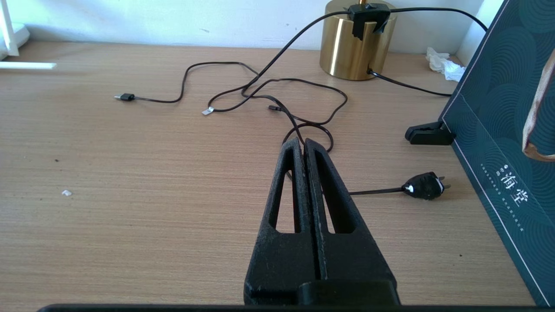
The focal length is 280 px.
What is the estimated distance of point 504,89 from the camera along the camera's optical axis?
30.9 centimetres

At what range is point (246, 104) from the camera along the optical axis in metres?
0.454

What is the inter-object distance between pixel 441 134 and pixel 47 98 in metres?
0.610

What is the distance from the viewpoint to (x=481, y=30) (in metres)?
0.506

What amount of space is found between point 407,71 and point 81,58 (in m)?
0.628

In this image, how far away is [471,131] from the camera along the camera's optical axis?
1.194 feet

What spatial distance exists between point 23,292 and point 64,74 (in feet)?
1.316

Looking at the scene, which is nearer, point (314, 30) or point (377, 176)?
point (377, 176)

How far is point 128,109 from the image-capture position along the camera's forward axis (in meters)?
0.440

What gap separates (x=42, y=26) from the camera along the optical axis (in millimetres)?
573

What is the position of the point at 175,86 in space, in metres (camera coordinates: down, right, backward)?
(-0.122, -0.178, -0.486)

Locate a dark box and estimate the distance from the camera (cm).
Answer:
(498, 108), 31.6 cm

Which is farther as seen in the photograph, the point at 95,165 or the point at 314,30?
the point at 314,30

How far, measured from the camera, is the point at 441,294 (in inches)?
10.36

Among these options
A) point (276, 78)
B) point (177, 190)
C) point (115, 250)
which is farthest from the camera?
point (276, 78)

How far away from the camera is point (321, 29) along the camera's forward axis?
558 millimetres

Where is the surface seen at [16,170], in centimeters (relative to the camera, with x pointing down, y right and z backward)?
(1.7, -33.3, -35.5)

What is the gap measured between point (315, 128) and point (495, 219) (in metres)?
0.243
